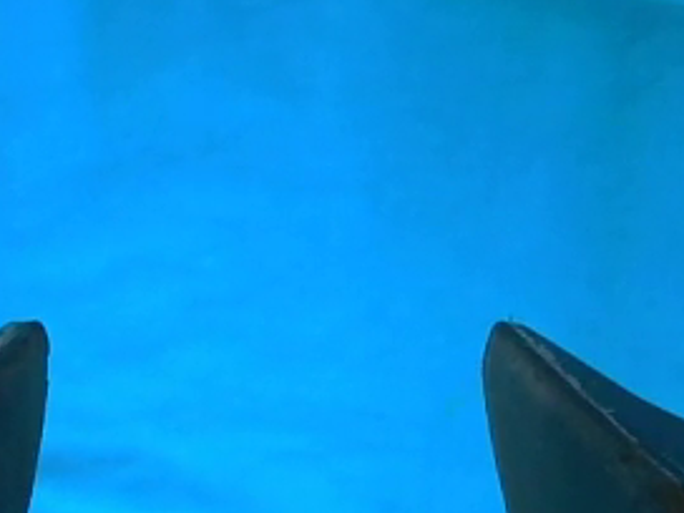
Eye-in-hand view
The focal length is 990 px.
Out of the surface at column 104, row 398 and the surface at column 494, row 26, the one further from the camera is the surface at column 104, row 398.
Along the camera's viewing axis, the surface at column 589, row 287 is 24.1cm out.
By my estimate, the surface at column 33, row 157 is 23.9cm from the camera.
From the viewpoint of this photo, the surface at column 313, row 295 is 24.7cm away.
Seen from the camera, the surface at column 614, row 313 lies at a depth of 24.3cm.
